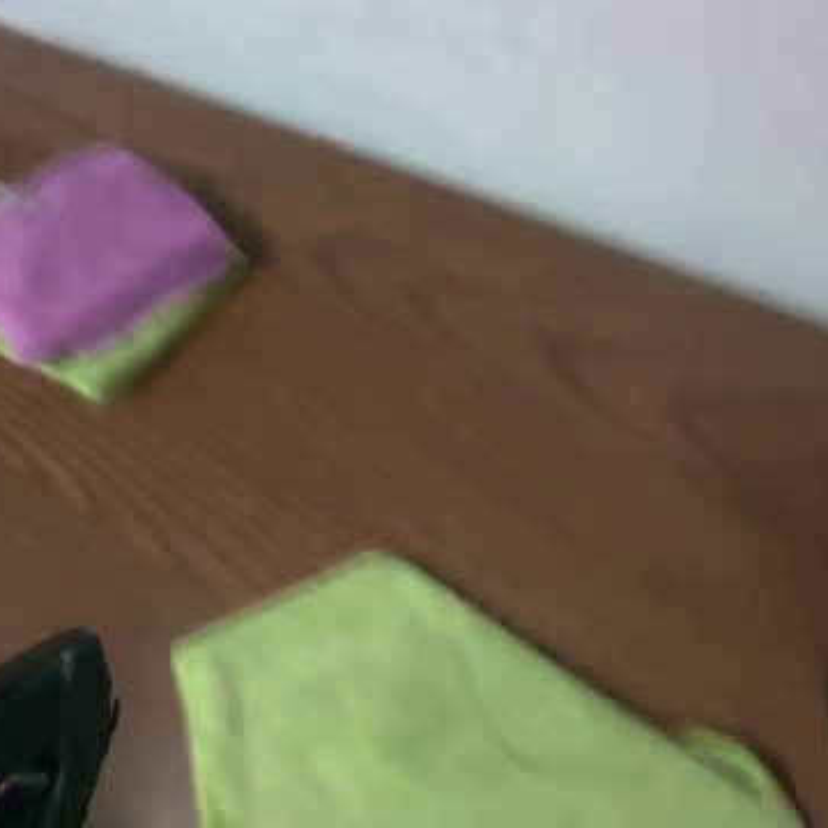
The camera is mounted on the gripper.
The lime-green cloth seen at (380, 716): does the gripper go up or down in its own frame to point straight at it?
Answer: Move down.
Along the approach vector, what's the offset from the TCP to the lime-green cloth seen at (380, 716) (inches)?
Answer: 8.8 inches.
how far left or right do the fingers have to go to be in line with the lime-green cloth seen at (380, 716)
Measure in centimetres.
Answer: Estimate: 4.3 centimetres to the left.
